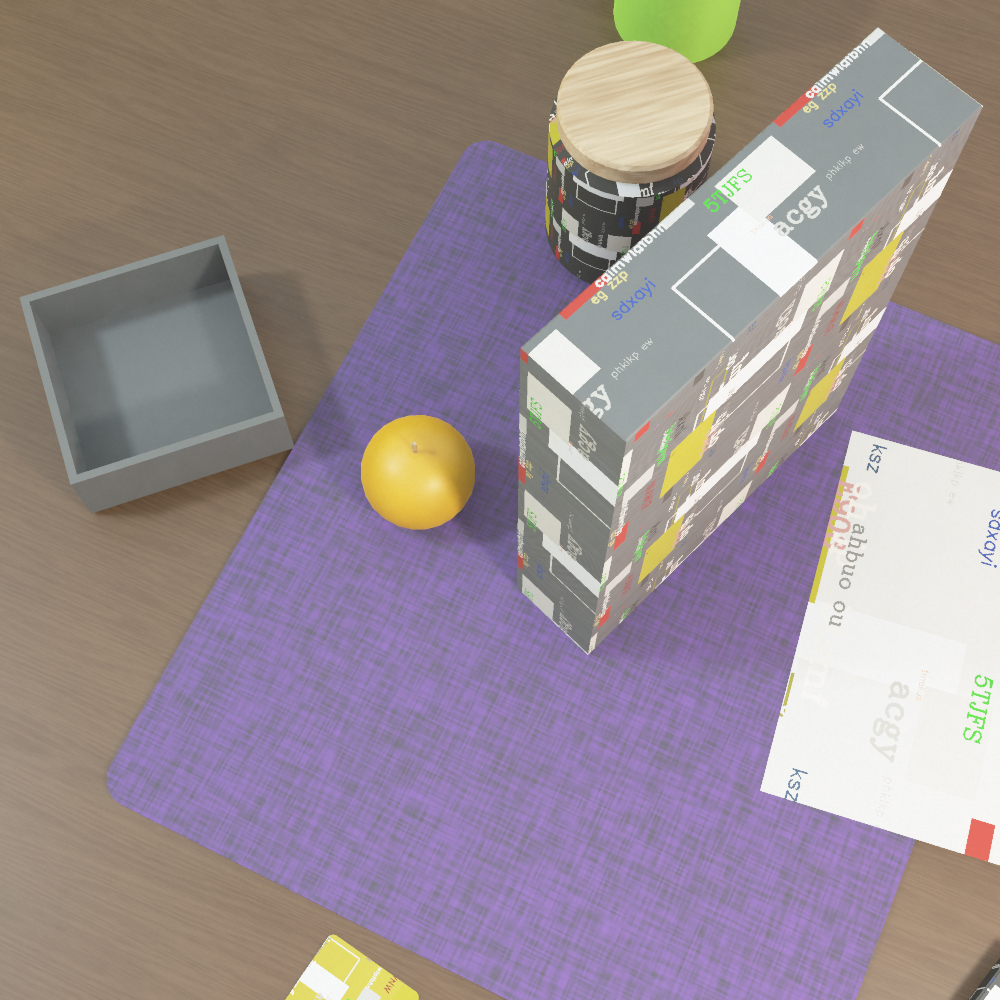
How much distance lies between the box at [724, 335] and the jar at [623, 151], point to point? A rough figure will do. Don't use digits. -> twenty-five centimetres
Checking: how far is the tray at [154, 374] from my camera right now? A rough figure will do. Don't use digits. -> eighty-five centimetres
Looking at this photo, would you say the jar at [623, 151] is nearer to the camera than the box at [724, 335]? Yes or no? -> no
